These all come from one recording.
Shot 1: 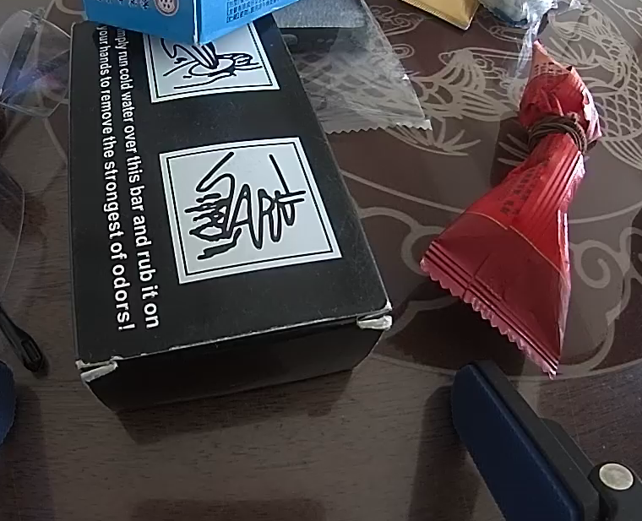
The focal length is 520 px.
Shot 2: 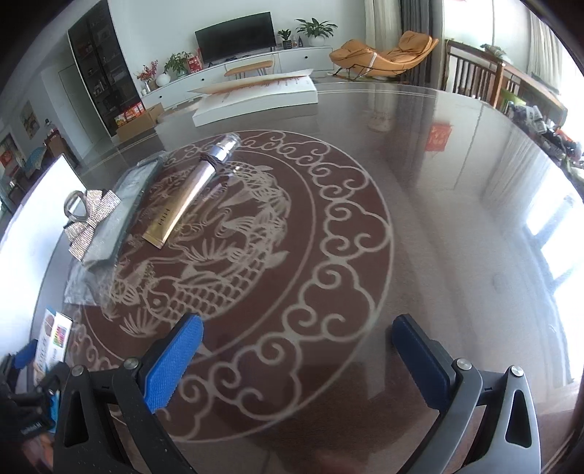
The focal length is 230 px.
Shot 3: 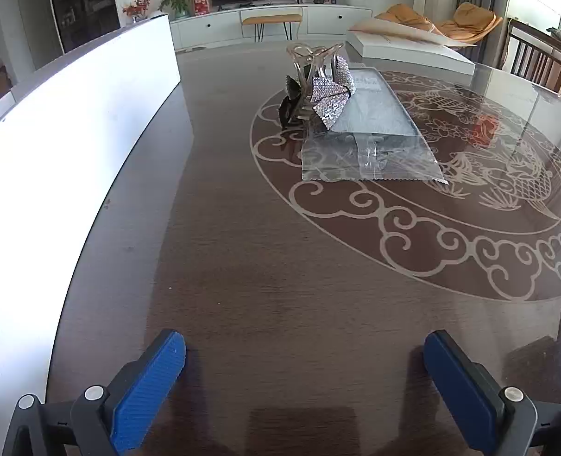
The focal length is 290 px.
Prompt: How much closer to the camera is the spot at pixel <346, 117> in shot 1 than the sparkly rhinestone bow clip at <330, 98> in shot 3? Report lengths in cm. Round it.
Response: 3 cm.

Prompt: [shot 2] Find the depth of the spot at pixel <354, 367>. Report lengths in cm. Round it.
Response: 11 cm.

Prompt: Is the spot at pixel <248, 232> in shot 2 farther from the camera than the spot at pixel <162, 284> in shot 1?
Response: Yes.

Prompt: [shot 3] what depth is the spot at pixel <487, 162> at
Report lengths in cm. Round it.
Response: 19 cm.

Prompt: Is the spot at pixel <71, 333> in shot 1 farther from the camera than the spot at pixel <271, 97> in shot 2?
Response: No.

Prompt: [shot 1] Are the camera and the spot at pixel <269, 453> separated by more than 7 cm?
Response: Yes.

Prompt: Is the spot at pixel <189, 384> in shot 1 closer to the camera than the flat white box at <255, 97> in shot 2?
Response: Yes.

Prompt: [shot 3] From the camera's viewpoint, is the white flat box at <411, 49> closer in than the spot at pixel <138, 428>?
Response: No.

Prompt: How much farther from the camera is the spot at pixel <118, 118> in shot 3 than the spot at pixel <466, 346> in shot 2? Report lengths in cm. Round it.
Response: 10 cm.

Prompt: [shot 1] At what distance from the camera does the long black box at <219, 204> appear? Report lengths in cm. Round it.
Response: 10 cm.

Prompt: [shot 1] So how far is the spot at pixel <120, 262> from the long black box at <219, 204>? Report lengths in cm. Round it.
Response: 2 cm.

